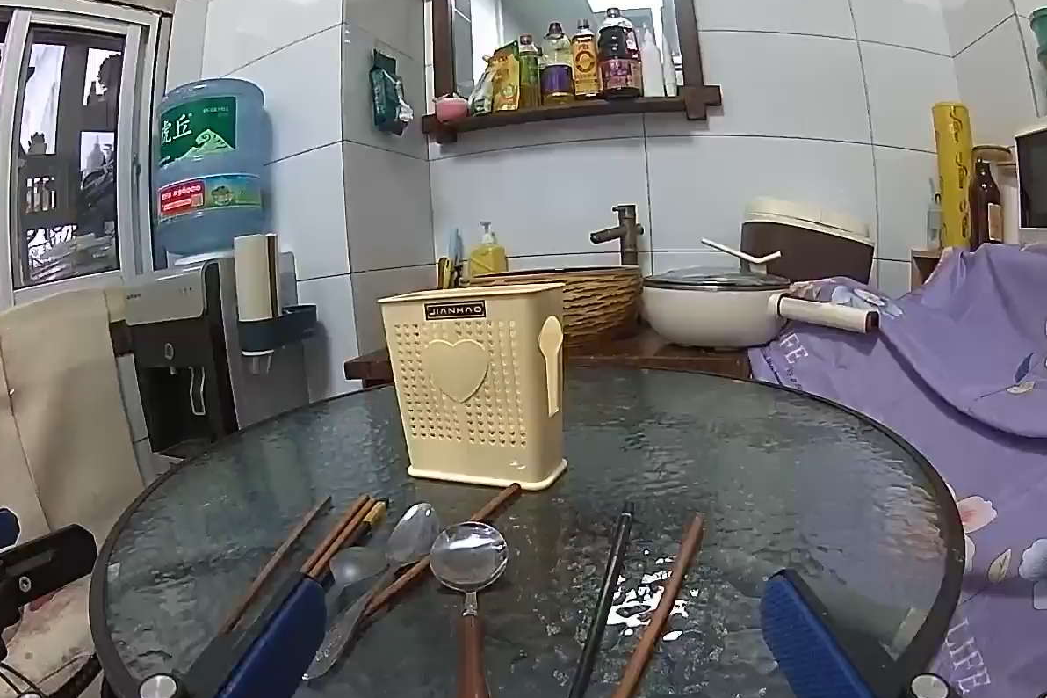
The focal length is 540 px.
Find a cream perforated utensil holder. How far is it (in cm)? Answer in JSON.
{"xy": [475, 359], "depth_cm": 40.6}
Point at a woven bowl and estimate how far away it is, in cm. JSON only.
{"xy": [602, 295], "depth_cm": 98.6}
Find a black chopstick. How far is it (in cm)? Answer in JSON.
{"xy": [626, 518], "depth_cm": 36.4}
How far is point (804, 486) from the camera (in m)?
0.395
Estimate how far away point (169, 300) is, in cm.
88.6
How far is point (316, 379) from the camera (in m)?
1.188
